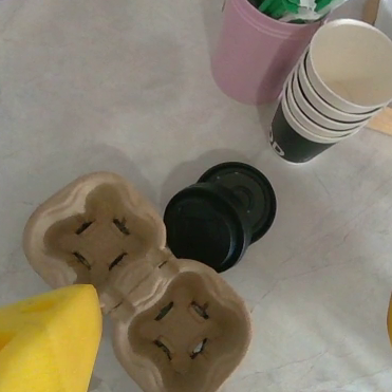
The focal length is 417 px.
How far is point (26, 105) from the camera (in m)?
0.46
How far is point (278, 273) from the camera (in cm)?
44.8
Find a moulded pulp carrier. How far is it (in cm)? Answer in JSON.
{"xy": [135, 286], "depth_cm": 35.1}
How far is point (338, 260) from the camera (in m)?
0.47
